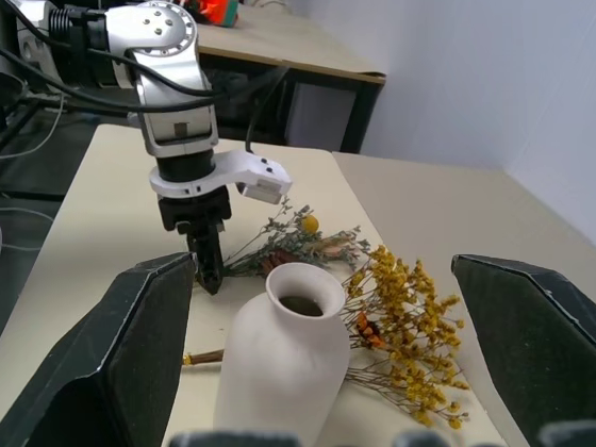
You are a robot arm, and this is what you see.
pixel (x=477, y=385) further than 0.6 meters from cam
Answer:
no
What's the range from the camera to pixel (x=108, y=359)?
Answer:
0.06 meters from the camera.
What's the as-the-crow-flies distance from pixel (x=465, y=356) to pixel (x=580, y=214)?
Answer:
That's roughly 0.44 meters.
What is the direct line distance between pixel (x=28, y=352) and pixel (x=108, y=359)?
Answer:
0.32 meters or so.
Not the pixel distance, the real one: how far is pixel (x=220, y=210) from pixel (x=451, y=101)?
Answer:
roughly 0.82 meters
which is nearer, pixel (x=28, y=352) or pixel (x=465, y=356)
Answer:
That's pixel (x=28, y=352).
